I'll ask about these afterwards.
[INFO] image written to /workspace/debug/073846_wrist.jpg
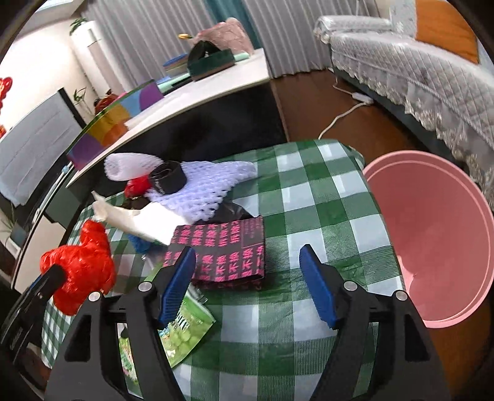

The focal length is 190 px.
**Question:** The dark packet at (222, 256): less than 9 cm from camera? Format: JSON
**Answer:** {"value": false}

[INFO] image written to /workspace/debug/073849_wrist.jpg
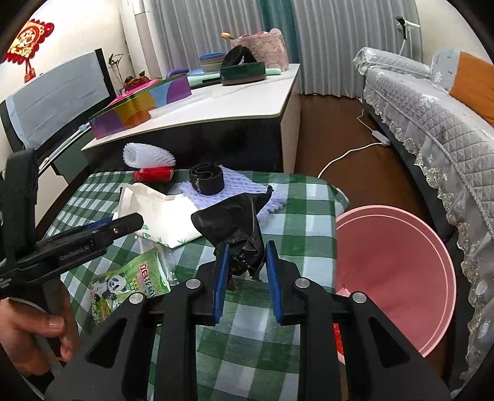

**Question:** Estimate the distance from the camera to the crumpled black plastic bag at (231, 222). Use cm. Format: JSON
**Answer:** {"value_cm": 12.9}

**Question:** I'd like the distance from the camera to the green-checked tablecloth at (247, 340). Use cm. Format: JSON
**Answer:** {"value_cm": 13.9}

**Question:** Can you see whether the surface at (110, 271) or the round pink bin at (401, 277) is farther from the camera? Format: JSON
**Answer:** {"value": "round pink bin at (401, 277)"}

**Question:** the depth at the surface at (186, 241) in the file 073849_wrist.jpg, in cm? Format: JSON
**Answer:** {"value_cm": 22.7}

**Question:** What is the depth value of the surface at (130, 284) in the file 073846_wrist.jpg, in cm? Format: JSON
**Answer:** {"value_cm": 19.0}

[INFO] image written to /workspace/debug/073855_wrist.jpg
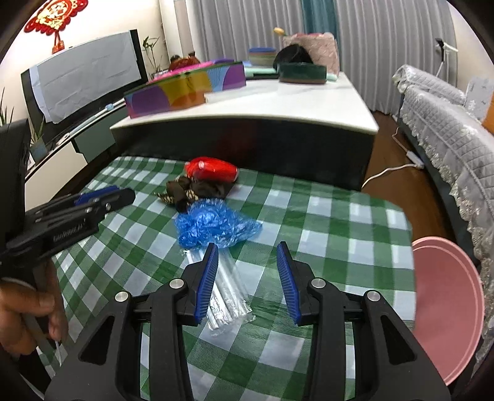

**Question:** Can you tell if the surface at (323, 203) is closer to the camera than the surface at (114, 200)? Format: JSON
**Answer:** {"value": false}

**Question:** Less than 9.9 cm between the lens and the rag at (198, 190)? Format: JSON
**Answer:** {"value": false}

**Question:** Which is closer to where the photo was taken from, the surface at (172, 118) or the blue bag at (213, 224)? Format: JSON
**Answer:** {"value": "blue bag at (213, 224)"}

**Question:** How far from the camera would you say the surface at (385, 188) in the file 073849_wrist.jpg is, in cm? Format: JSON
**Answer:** {"value_cm": 63.6}

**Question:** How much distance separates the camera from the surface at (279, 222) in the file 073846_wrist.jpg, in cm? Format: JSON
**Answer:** {"value_cm": 17.9}

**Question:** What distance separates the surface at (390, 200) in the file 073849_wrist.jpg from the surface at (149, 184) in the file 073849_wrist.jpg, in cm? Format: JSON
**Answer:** {"value_cm": 78.7}

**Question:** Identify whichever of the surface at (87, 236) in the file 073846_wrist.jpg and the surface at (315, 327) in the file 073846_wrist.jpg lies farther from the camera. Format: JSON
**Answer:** {"value": "surface at (87, 236) in the file 073846_wrist.jpg"}

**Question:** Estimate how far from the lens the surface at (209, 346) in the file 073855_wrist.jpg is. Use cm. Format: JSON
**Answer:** {"value_cm": 13.0}

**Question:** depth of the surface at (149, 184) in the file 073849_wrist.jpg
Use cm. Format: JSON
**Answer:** {"value_cm": 28.8}

